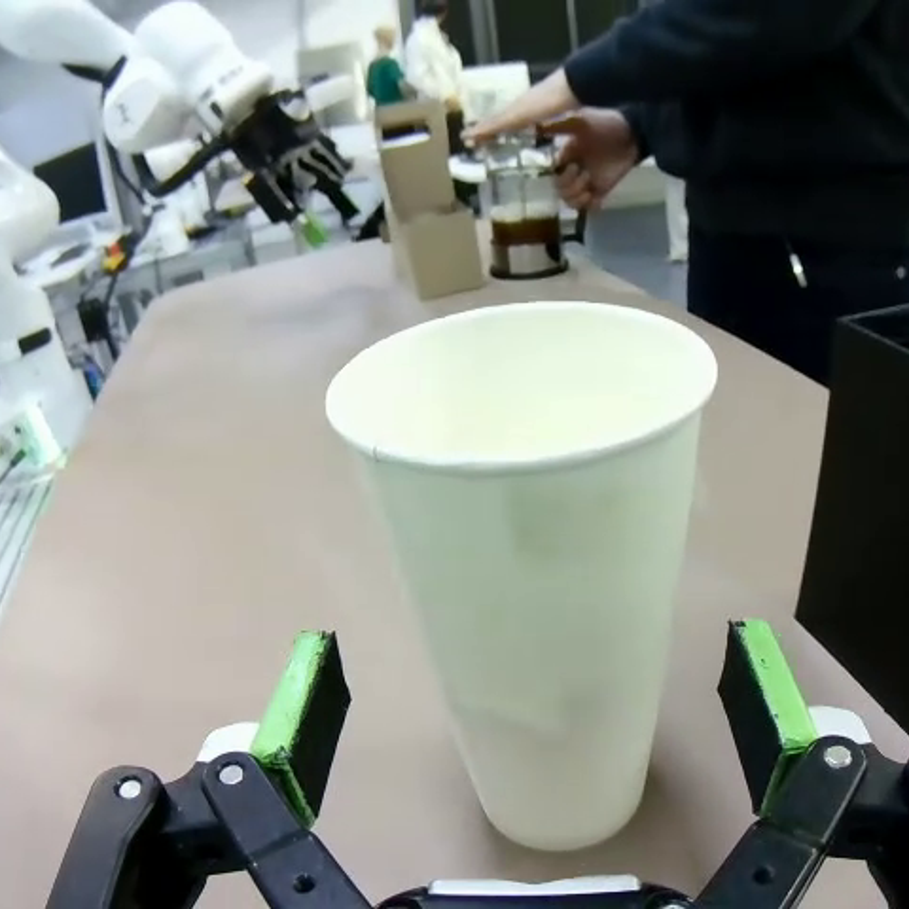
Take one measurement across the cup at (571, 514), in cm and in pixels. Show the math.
Real size ~ 12.8 cm
Opposite edges: (490, 309), (654, 725)
Size in the image = sqrt((654 - 490)**2 + (725 - 309)**2) = 447 px
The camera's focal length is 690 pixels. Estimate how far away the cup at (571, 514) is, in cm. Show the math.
Depth = focal length * real size / size in the image = 690 * 12.8 / 447 = 19.8 cm
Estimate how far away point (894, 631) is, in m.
0.230
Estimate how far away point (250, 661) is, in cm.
30.8
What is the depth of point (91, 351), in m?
2.193
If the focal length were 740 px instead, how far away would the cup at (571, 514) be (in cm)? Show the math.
Depth = focal length * real size / size in the image = 740 * 12.8 / 447 = 21.2 cm
